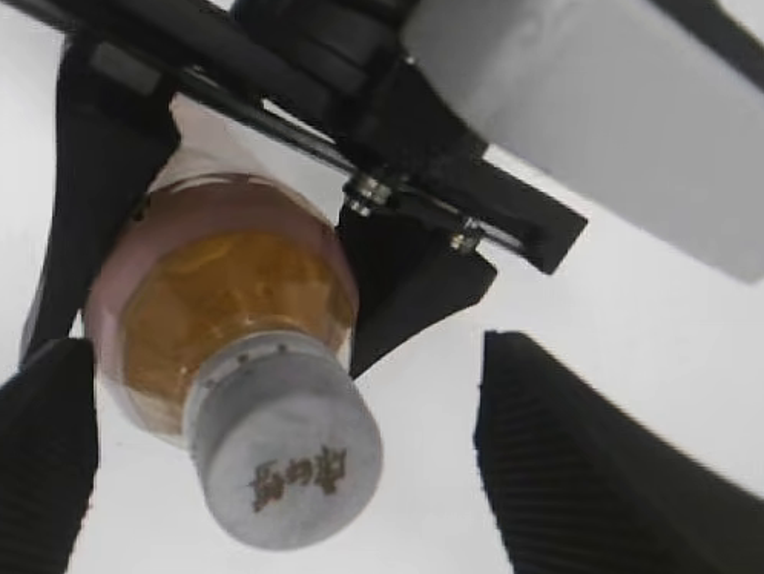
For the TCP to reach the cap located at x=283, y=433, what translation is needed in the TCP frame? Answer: left by 0.1 inches, down by 0.1 inches, back by 0.3 inches
